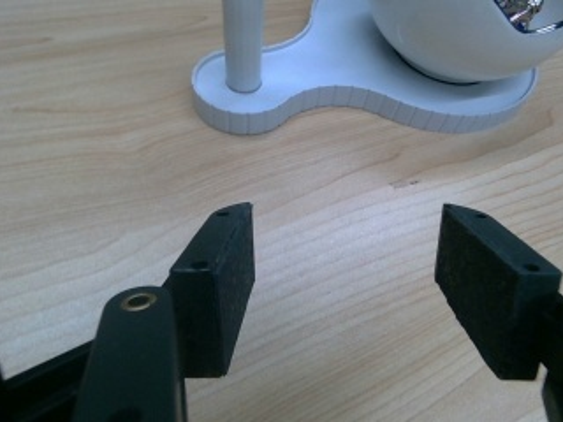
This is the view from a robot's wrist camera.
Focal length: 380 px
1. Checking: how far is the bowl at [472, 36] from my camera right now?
18.5 centimeters
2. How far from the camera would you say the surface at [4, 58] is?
23.2 centimeters
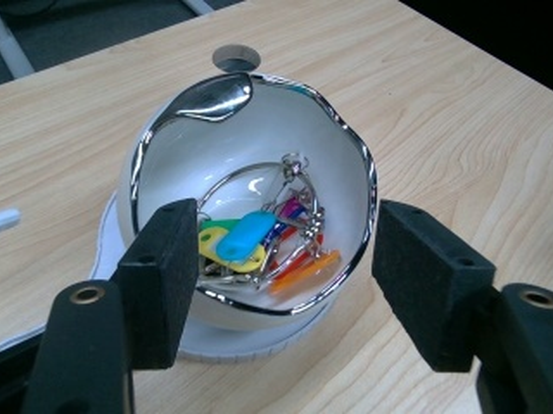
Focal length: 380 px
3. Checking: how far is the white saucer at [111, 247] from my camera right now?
23.7 centimeters
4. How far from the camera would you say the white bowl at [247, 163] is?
24.6 centimeters
